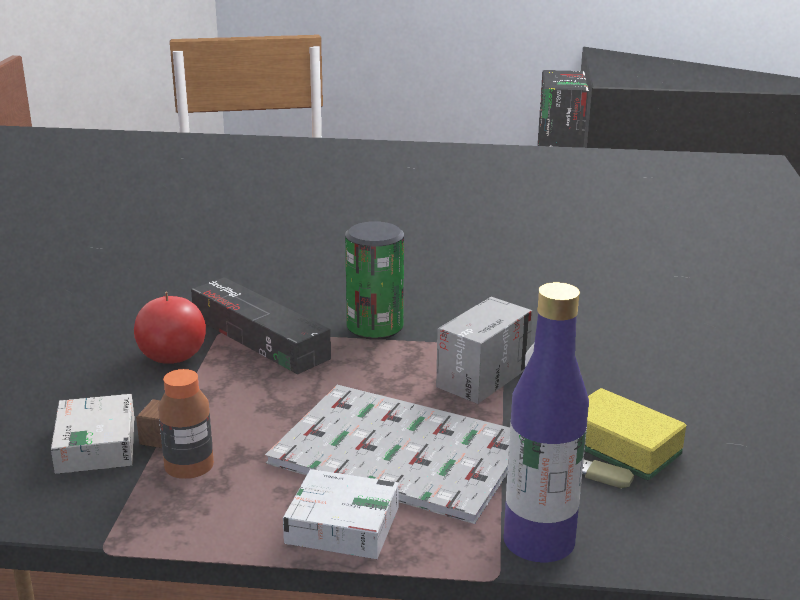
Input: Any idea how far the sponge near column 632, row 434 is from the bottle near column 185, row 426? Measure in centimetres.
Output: 40.6 centimetres
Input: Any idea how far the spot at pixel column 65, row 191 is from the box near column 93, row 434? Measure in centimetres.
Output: 76.8 centimetres
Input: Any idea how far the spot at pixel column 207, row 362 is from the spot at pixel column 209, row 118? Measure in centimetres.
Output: 355.7 centimetres
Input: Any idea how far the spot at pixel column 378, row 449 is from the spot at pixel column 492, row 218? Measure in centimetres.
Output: 64.1 centimetres
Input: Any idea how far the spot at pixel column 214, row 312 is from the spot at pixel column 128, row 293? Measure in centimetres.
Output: 16.2 centimetres
